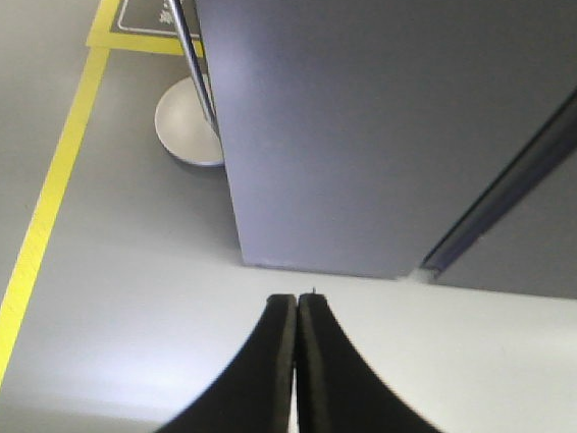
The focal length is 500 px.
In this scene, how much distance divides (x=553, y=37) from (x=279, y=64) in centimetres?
25.2

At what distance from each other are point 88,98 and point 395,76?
40.85 inches

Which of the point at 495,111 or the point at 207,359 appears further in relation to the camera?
the point at 207,359

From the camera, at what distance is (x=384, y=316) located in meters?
1.12

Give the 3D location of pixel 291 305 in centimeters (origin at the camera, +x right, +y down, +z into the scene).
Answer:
(0.1, 1.9, 10.9)

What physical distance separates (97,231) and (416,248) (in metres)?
0.73

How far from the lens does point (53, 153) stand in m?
1.25

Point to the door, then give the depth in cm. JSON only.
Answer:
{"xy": [544, 232], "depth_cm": 82.8}

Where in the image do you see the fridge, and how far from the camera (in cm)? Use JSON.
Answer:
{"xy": [381, 119], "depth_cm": 57.1}

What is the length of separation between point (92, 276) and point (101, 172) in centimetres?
26.4

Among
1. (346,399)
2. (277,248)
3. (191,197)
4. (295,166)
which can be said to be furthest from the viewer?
(191,197)

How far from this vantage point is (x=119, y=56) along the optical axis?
137.2 cm

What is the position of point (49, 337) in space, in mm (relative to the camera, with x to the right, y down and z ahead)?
(-506, 257, 1089)

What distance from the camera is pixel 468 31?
445 millimetres

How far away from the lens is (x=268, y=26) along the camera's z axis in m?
0.46

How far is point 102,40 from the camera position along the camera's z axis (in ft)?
4.57

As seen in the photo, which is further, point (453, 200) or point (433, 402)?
point (433, 402)

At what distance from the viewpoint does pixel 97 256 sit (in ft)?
3.81

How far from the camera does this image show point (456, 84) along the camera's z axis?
51.0 cm
